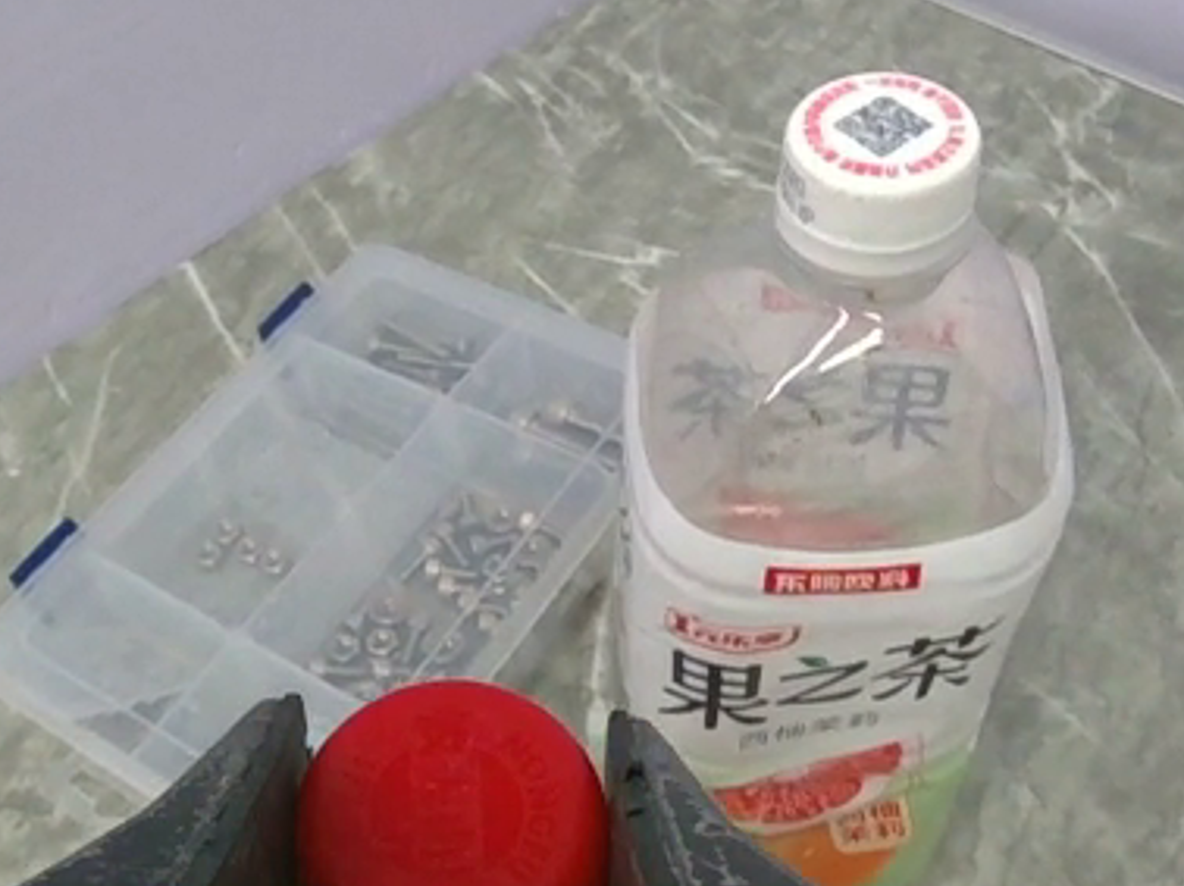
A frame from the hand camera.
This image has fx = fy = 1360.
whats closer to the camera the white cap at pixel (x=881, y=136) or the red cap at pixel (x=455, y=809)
The red cap is in front.
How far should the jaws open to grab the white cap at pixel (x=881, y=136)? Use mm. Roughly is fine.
It measures about 28mm.
